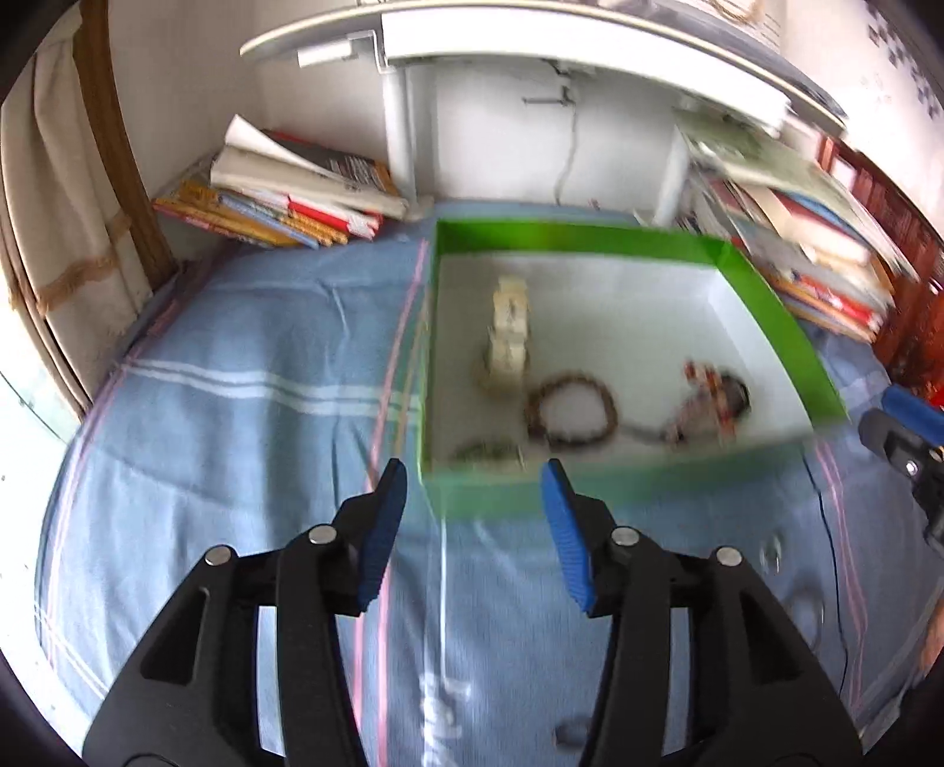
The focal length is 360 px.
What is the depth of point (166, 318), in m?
0.313
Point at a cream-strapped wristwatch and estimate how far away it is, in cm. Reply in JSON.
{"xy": [509, 331], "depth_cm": 20.7}
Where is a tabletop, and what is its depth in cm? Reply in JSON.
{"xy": [248, 378], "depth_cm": 25.4}
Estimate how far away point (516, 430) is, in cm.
22.5
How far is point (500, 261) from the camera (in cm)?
29.0
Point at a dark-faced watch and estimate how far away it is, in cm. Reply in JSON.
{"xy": [735, 393], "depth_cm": 20.6}
